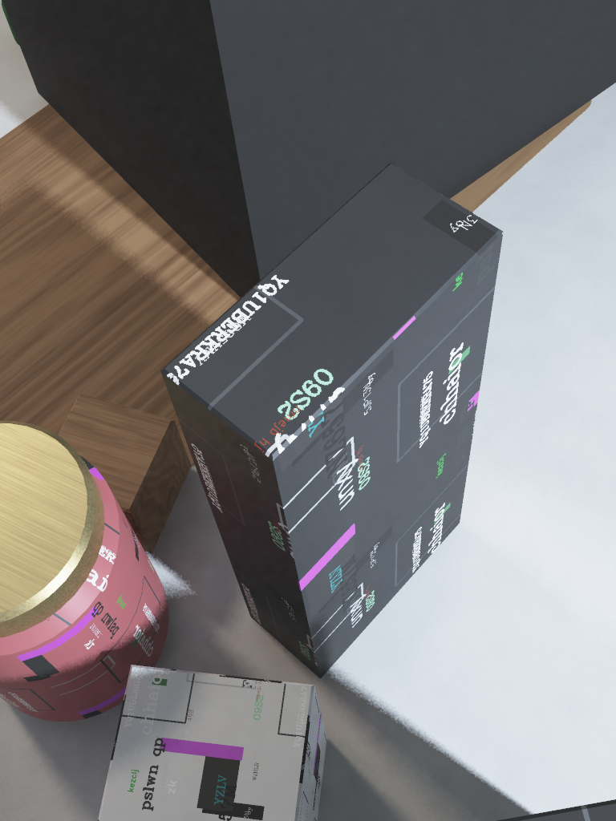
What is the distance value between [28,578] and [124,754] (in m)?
0.059

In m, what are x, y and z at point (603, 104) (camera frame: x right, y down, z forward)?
(0.148, -0.153, 0.512)

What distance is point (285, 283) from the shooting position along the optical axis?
0.246 metres

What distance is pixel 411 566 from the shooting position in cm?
38.5

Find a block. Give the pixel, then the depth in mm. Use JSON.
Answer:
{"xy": [131, 459], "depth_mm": 383}

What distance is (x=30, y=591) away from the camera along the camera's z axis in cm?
28.8

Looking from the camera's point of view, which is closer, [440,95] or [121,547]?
[121,547]

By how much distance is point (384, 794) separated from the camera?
1.172ft

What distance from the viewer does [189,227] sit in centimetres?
46.6

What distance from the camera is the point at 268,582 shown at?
0.321m

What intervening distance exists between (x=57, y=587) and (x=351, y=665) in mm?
134

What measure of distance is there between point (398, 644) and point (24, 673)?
5.46 inches

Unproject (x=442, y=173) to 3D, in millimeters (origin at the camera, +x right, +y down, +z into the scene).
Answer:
(61, -108, 467)

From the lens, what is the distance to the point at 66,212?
1.639ft

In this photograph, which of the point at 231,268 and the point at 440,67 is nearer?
the point at 440,67

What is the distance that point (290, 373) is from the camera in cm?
23.3

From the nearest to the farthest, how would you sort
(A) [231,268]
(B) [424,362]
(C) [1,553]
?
1. (B) [424,362]
2. (C) [1,553]
3. (A) [231,268]

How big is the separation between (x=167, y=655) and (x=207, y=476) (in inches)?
5.31
